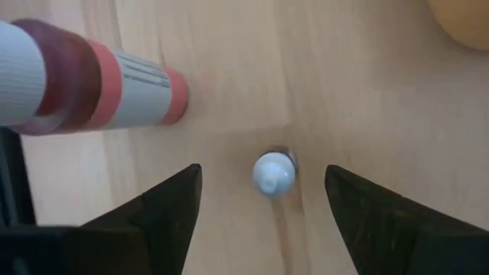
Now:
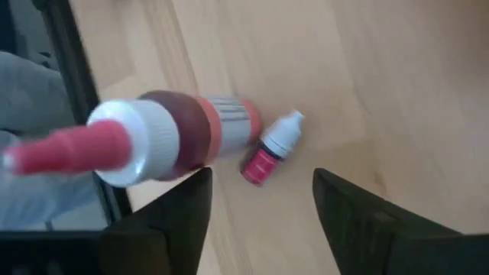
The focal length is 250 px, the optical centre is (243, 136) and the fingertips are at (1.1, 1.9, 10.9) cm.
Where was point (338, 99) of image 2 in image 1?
[266, 84]
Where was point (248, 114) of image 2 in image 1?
[169, 83]
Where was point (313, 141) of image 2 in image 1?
[235, 120]
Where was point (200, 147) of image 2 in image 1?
[83, 98]
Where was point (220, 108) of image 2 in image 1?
[126, 63]
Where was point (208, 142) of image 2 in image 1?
[97, 95]
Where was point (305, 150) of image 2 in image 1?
[223, 129]
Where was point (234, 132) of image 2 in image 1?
[144, 96]
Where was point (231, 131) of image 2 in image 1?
[139, 93]
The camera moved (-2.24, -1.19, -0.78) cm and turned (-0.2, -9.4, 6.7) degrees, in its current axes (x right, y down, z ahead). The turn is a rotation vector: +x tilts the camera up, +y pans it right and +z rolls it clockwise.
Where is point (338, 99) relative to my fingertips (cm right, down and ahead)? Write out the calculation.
In image 1: (266, 84)
Lens distortion: small
With the camera's turn undone = (266, 84) rotated by (0.2, 9.4, -6.7) degrees = (302, 77)
Disparity in x = 302 - 338 = -36 px
Pixels from centre = 302 - 243 = 59 px
Depth = (focal length · move right - pixels from centre · move ahead) / disparity = (250 · (-2.24) - 59 · (-0.78)) / (-36) = (-560 - (-46.02)) / (-36) = -513.98 / (-36) = 14.3 cm
Right of the camera = (x - centre x) · depth / focal length = (338 - 243) · 14.3 / 250 = 5.4 cm
Down from the camera = (y - centre y) · depth / focal length = (99 - 136) · 14.3 / 250 = -2.1 cm
Offset = (right, down, depth) - fingertips = (5.4, -2.1, 14.3) - (1.1, 1.9, 10.9) = (4.3, -4.0, 3.4) cm
Would the fingertips close on that exact spot? no
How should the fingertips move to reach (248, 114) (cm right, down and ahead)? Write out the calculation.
In image 1: (169, 83)
Lens distortion: small
With the camera's turn undone = (169, 83) rotated by (0.2, 9.4, -6.7) degrees = (206, 90)
Disparity in x = 206 - 248 = -42 px
Pixels from centre = 206 - 243 = -37 px
Depth = (focal length · move right - pixels from centre · move ahead) / disparity = (250 · (-2.24) - (-37) · (-0.78)) / (-42) = (-560 - 28.86) / (-42) = -588.86 / (-42) = 14.0 cm
Right of the camera = (x - centre x) · depth / focal length = (248 - 243) · 14.0 / 250 = 0.3 cm
Down from the camera = (y - centre y) · depth / focal length = (114 - 136) · 14.0 / 250 = -1.2 cm
Offset = (right, down, depth) - fingertips = (0.3, -1.2, 14.0) - (1.1, 1.9, 10.9) = (-0.8, -3.1, 3.1) cm
Would the fingertips close on that exact spot? no
